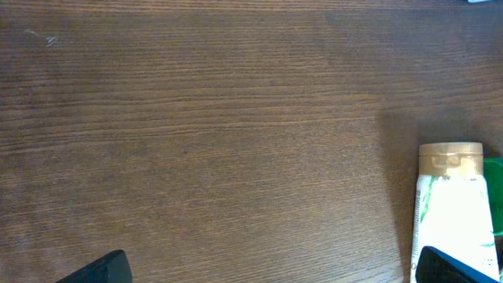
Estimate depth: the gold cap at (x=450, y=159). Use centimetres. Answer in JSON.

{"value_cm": 23.5}

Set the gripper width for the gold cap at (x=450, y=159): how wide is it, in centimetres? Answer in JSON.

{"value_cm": 2.8}

